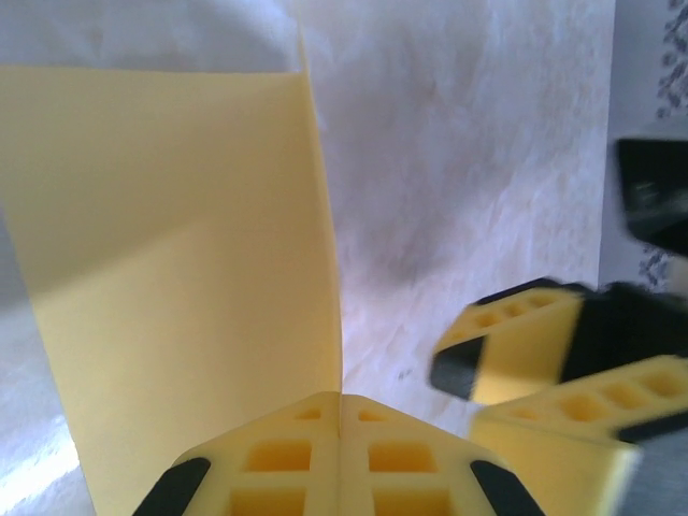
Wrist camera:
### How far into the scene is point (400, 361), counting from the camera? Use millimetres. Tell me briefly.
Seen from the camera, point (400, 361) lies at a depth of 235 millimetres.

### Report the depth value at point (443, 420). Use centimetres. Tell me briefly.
Relative to the camera, point (443, 420) sits at a depth of 28.6 centimetres.

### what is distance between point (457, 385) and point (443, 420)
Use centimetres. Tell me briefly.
A straight line from point (457, 385) to point (443, 420) would be 14.3 centimetres long.

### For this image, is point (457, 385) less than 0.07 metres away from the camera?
no

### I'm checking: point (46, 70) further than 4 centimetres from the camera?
yes

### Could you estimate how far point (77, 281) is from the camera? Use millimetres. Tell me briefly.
In camera coordinates, point (77, 281) has a depth of 112 millimetres.

